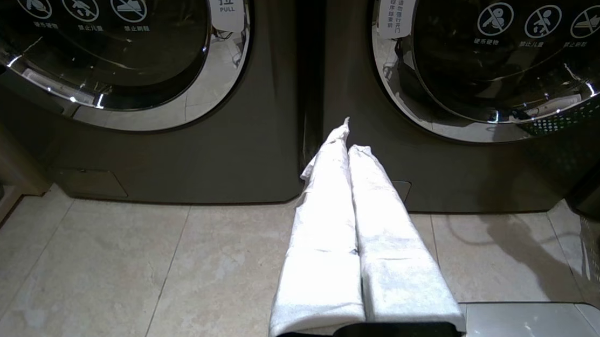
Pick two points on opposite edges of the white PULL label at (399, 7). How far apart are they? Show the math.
True size ≈ 5.4 cm
Edges: (379, 3), (413, 10)
Apparent size = √((413 − 379)² + (10 − 3)²) = 35 px
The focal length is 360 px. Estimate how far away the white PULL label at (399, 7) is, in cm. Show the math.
Depth = focal length × true size / apparent size = 360 × 5.4 / 35 = 55.5 cm
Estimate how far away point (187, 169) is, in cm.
87.4
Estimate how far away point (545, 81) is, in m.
0.661
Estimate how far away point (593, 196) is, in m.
0.934
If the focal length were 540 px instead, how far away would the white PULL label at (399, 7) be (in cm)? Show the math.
Depth = focal length × true size / apparent size = 540 × 5.4 / 35 = 83.3 cm
